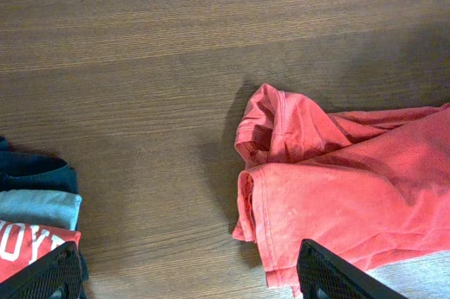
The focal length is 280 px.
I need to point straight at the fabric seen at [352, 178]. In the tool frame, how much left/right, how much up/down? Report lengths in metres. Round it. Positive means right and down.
(0.21, 0.11)

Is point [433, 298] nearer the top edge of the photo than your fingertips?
no

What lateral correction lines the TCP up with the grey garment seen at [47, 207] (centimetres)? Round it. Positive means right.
-16

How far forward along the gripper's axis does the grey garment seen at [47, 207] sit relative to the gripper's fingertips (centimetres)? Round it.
18

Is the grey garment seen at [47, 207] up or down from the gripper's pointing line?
down

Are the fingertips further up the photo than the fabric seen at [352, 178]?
no

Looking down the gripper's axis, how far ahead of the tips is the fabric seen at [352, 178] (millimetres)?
241

